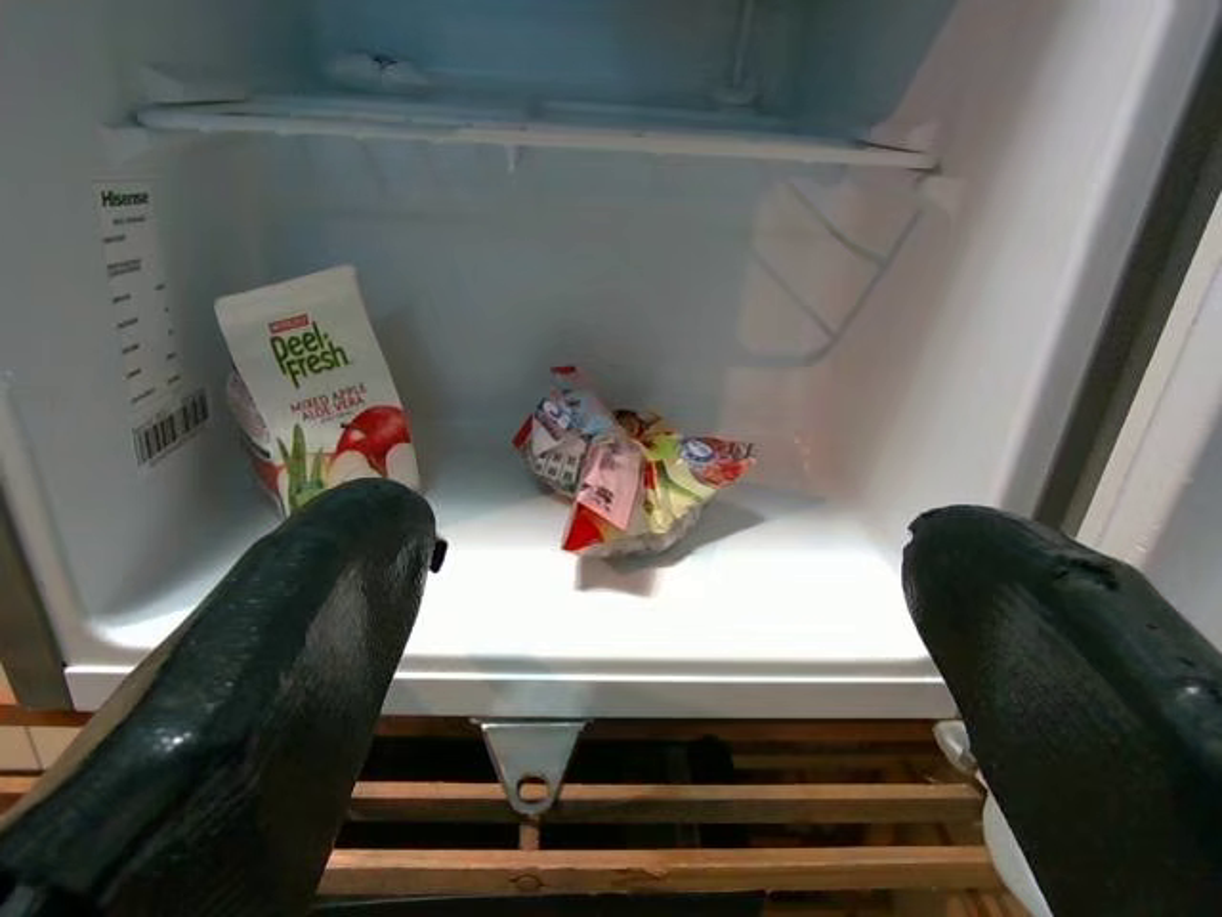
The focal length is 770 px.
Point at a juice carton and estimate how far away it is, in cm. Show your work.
Pixel: (314, 392)
Edges: (237, 414), (390, 373)
Span in pixels = sqrt((390 - 237)**2 + (414 - 373)**2) = 158 px
Physical span ~ 7.2 cm
Distance from the camera = focal length * physical span / span in pixels = 770 * 7.2 / 158 = 35.1 cm
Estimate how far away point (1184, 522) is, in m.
0.167
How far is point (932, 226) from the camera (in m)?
0.342
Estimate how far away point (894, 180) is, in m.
0.366
